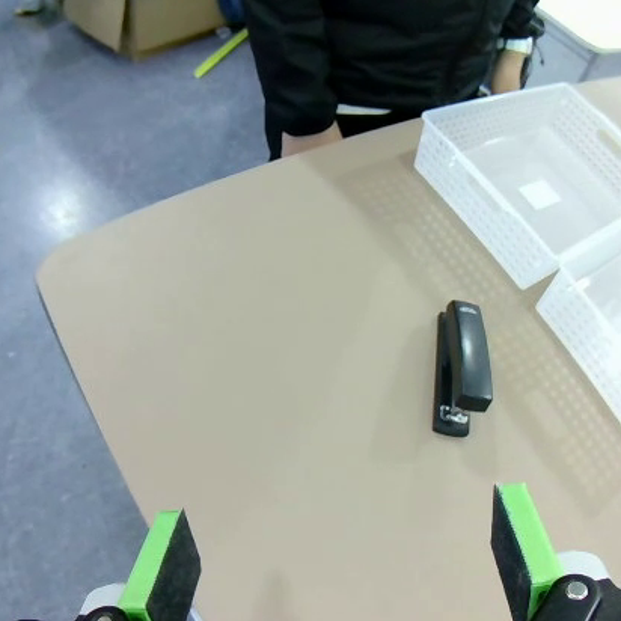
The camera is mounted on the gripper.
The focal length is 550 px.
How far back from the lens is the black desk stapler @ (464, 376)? 42.1 centimetres.
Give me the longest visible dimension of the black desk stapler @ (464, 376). It measures roughly 11.7 centimetres.
